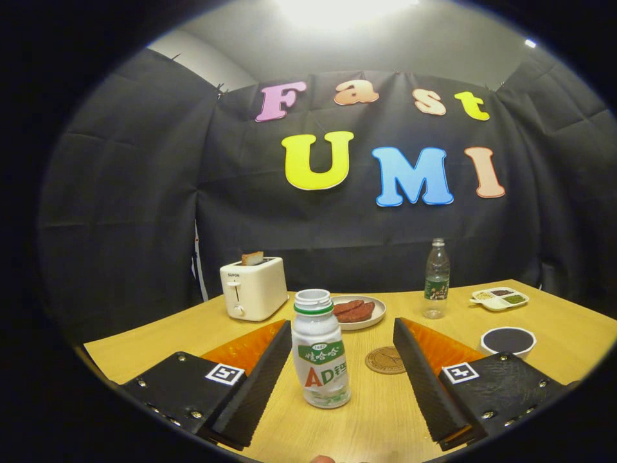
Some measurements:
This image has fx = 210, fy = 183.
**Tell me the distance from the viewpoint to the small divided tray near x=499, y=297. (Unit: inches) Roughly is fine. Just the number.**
15

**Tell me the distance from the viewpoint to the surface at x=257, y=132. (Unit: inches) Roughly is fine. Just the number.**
35

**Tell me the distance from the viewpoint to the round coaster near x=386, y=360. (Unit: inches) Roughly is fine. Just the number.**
10

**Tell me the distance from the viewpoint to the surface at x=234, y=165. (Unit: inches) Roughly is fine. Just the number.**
35

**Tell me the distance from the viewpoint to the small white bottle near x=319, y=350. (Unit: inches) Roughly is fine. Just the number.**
6

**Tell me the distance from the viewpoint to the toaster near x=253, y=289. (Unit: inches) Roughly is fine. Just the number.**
18

